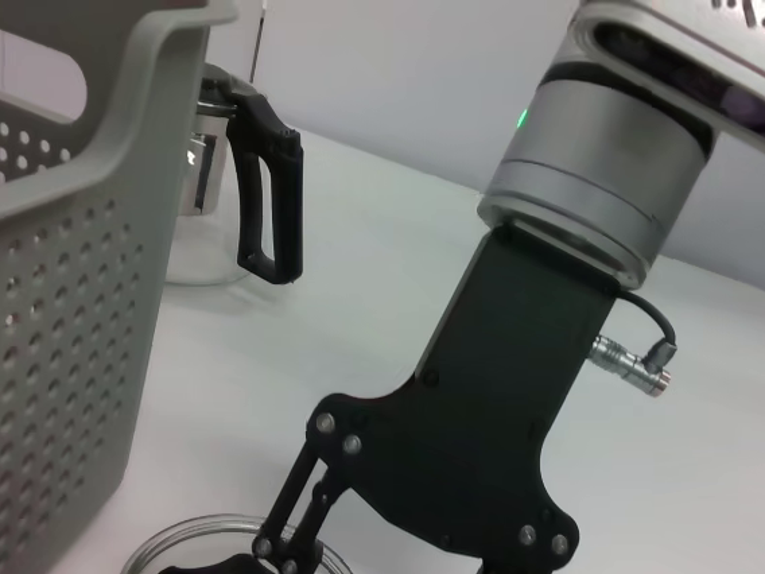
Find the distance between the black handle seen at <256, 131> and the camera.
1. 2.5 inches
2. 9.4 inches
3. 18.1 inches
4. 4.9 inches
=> 3. 18.1 inches
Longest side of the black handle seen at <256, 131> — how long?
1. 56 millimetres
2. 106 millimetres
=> 2. 106 millimetres
